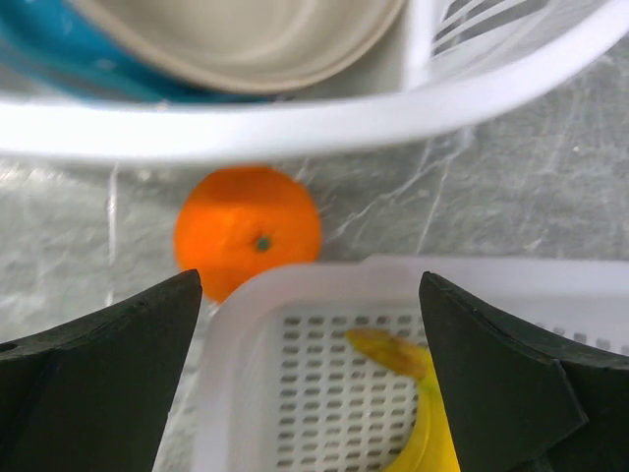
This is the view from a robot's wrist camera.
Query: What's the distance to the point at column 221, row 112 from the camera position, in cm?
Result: 8.2 cm.
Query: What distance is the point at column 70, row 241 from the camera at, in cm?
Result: 21.7 cm.
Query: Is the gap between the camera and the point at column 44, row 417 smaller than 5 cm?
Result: No.
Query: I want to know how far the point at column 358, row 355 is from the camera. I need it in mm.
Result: 266 mm.
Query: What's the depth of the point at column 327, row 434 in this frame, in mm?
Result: 265 mm.
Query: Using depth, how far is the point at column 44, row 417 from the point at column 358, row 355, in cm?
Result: 21.8 cm.
